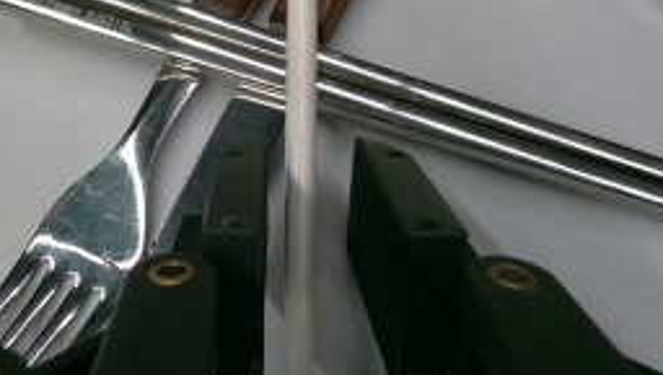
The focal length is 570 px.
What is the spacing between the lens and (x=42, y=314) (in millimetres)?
107

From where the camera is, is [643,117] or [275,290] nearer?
[275,290]

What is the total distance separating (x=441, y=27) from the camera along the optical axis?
5.02 inches

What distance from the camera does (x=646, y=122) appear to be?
0.124m

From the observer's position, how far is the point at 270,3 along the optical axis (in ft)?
0.410

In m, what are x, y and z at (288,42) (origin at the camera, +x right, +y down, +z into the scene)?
(-0.009, -0.029, 0.109)

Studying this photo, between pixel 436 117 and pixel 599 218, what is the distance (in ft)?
0.122

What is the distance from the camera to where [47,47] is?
123 millimetres

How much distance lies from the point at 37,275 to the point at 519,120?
101 millimetres

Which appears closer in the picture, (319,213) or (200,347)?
(200,347)

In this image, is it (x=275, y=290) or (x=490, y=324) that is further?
(x=275, y=290)

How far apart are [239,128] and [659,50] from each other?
0.092 metres

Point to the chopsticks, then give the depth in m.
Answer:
[376,86], 0.114 m

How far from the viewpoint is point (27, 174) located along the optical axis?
11.5 centimetres

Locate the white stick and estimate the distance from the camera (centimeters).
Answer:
[301,91], 9.9 centimeters

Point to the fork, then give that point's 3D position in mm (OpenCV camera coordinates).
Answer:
(94, 221), at (-48, 7, 110)

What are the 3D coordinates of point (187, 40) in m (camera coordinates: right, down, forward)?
(-0.030, -0.031, 0.113)

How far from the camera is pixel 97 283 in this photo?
10.8 cm

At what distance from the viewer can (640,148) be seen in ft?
0.401

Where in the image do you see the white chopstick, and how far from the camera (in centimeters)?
(301, 27), 10.6 centimeters

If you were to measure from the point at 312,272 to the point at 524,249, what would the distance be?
0.162ft
